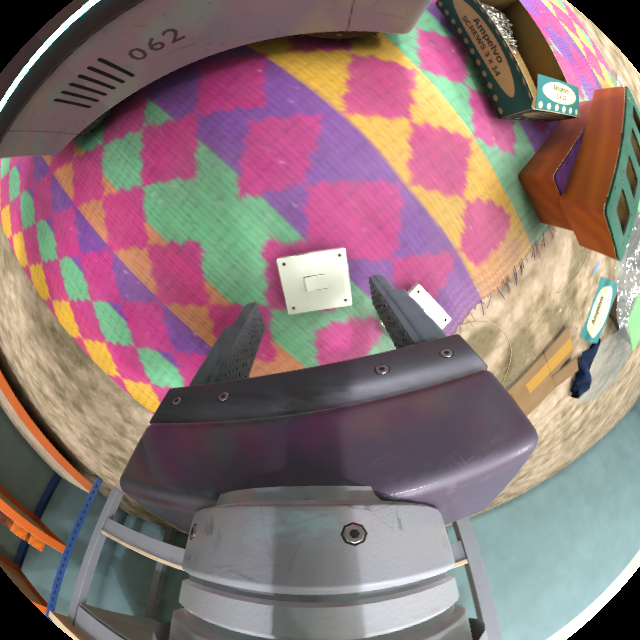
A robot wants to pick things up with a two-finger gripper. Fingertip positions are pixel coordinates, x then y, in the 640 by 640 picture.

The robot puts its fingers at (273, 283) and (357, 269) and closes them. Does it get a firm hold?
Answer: Yes

